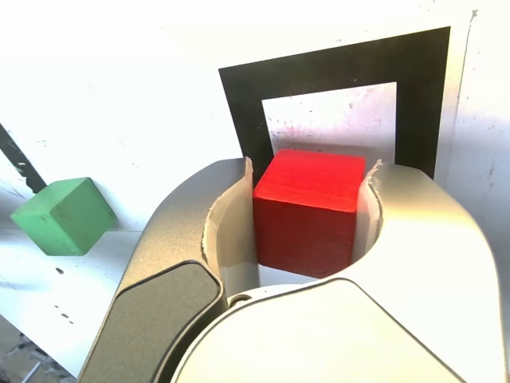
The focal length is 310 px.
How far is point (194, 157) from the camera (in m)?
0.187
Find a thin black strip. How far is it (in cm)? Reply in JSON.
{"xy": [411, 60], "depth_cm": 12.7}
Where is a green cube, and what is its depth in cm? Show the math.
Pixel: (68, 215)
Edges: (36, 243), (100, 192)
Span in the image = sqrt((100 - 36)**2 + (243 - 192)**2) = 82 px
True span ~ 5.6 cm
Depth = focal length * true span / span in the image = 310 * 5.6 / 82 = 21.2 cm
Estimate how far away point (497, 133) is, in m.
0.135
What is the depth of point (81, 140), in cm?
20.4
